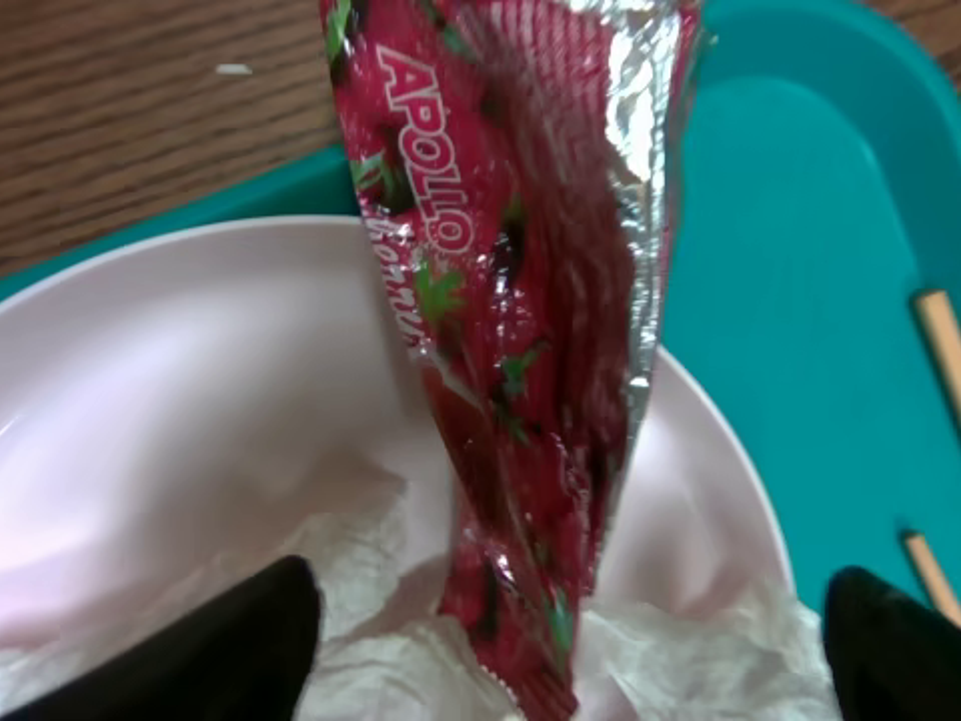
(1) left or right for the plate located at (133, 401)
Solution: My answer: left.
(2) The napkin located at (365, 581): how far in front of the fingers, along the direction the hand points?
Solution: Around 2.6 centimeters to go.
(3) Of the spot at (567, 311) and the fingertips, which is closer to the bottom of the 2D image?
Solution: The fingertips are closer to the bottom edge than the spot at (567, 311).
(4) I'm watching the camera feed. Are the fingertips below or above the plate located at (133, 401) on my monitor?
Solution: The fingertips appear below the plate located at (133, 401) in the picture.
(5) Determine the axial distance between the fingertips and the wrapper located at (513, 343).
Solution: Looks like 2.6 centimeters.
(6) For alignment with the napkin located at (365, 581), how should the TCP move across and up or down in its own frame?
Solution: Go 4.1 centimeters left and 2.4 centimeters down.
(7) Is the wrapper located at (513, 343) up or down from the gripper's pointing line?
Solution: Move the gripper up.
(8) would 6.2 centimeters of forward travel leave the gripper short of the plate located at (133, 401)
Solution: no
